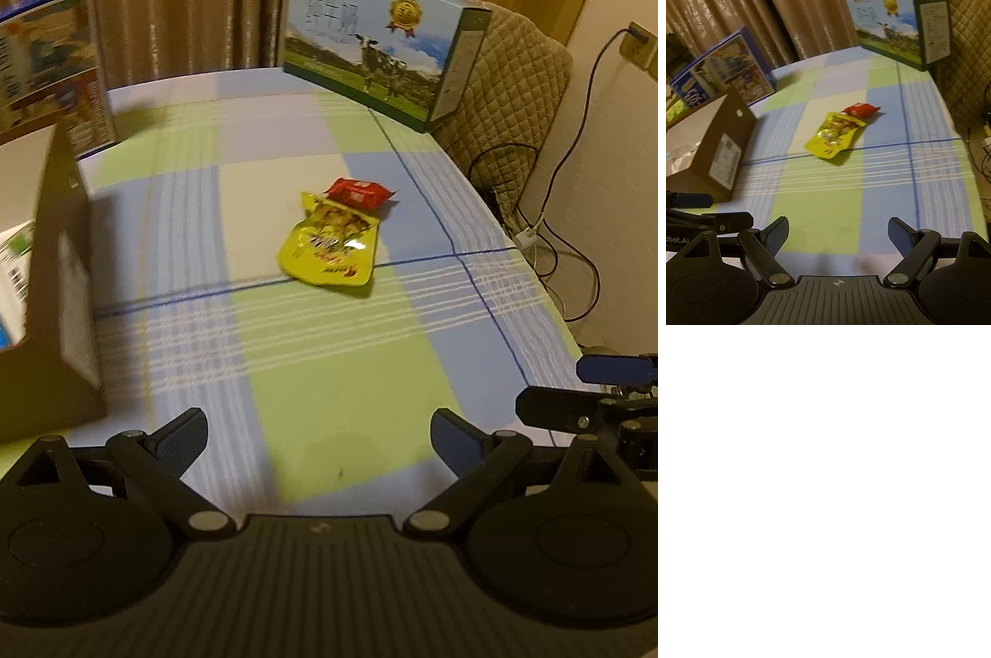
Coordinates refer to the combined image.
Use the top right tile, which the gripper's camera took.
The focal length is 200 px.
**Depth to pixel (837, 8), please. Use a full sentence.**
The z-distance from the camera to pixel (837, 8) is 117.0 cm.

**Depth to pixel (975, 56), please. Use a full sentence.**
The z-distance from the camera to pixel (975, 56) is 45.3 cm.

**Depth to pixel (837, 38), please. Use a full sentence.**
The z-distance from the camera to pixel (837, 38) is 135.9 cm.

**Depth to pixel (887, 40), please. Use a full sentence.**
The z-distance from the camera to pixel (887, 40) is 44.1 cm.

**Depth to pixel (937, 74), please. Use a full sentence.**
The z-distance from the camera to pixel (937, 74) is 54.0 cm.

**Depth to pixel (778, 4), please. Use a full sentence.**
The z-distance from the camera to pixel (778, 4) is 113.3 cm.

